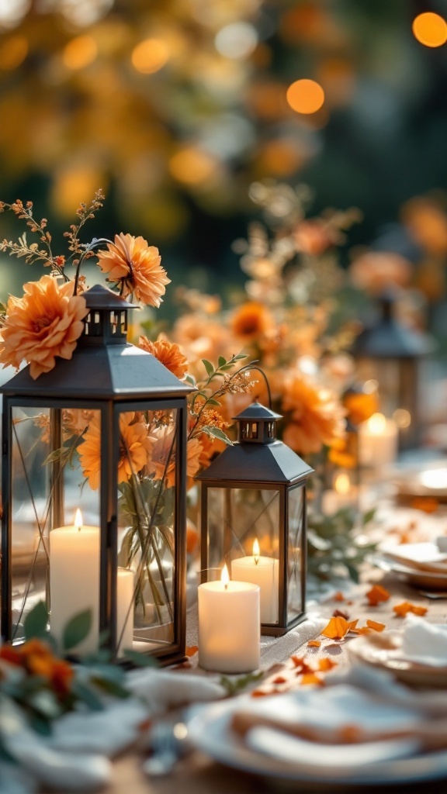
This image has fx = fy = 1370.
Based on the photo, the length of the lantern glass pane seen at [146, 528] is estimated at twenty-nine centimetres.
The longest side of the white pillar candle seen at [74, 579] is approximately sixteen centimetres.
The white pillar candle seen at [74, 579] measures six centimetres across.
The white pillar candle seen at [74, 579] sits one hundred sixty-one centimetres from the camera.
